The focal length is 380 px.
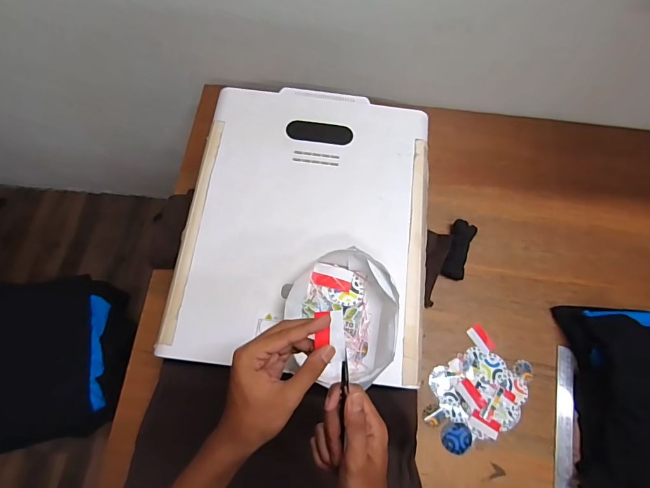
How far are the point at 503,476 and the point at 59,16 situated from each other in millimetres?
1844

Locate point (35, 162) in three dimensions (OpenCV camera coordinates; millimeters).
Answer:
(-1253, -352, 1614)

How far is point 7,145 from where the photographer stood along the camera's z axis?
1551 mm

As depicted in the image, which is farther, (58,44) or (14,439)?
(58,44)

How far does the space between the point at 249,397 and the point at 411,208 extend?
1.388ft

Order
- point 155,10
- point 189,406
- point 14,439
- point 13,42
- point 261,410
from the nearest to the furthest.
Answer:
point 261,410 < point 189,406 < point 14,439 < point 13,42 < point 155,10

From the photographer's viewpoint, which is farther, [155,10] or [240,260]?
[155,10]

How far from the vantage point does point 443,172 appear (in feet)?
2.93

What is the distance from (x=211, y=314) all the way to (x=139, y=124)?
1.44m

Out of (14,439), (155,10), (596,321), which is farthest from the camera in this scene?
(155,10)

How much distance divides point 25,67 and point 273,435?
1.67 metres

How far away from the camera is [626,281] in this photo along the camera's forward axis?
31.89 inches

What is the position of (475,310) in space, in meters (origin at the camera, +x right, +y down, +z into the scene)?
(0.308, 0.136, 0.786)

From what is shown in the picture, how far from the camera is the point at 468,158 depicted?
2.980 ft

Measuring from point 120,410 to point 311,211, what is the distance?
494mm

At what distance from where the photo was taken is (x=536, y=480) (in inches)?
26.68

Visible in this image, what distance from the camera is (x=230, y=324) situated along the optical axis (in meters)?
0.58

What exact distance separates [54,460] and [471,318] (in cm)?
144.5

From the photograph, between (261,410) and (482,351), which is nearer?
(261,410)

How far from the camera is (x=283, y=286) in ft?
1.96

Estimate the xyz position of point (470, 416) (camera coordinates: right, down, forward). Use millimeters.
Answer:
(267, 317, 705)

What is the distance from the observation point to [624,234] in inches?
33.59

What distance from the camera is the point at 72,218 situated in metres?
1.65
